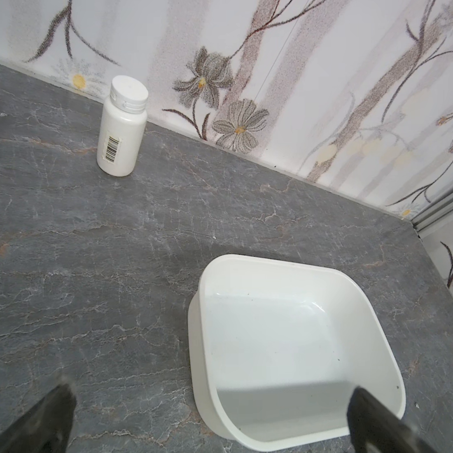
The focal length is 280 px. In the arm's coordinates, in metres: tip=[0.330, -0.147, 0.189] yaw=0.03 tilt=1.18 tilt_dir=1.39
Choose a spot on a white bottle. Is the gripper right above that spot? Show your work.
White bottle: at (124, 116)
Spot straight below the gripper: (107, 438)
Gap right in the picture ~ -0.056 m (measured parallel to the ground, though from here the point appears right of the landing spot)
Gap up in the picture ~ 0.277 m
Picture right, in the arm's axes = (cos(yaw), sin(yaw)) = (cos(0.03), sin(0.03)) = (1.000, 0.030)
Picture up, in the arm's axes = (-sin(yaw), cos(yaw)) = (-0.030, 1.000)
Move = gap right * picture right + gap up * picture up = -0.056 * (1.000, 0.030) + 0.277 * (-0.030, 1.000) = (-0.064, 0.275) m
New position = tip + move = (0.330, -0.147) + (-0.064, 0.275) = (0.266, 0.128) m
Length of the move = sqrt((-0.064)**2 + 0.275**2) = 0.282 m
Lined up (within 0.02 m)? 0.282 >= 0.02, so no
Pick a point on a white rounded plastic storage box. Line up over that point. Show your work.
White rounded plastic storage box: at (289, 341)
Spot straight below the gripper: (107, 438)
Gap right in the picture ~ 0.200 m
Gap up in the picture ~ 0.101 m
Picture right, in the arm's axes = (cos(yaw), sin(yaw)) = (cos(0.03), sin(0.03)) = (1.000, 0.030)
Picture up, in the arm's axes = (-sin(yaw), cos(yaw)) = (-0.030, 1.000)
Move = gap right * picture right + gap up * picture up = 0.200 * (1.000, 0.030) + 0.101 * (-0.030, 1.000) = (0.197, 0.107) m
New position = tip + move = (0.330, -0.147) + (0.197, 0.107) = (0.527, -0.040) m
Length of the move = sqrt(0.197**2 + 0.107**2) = 0.224 m
Lined up before moving (within 0.02 m)? 0.224 >= 0.02, so no
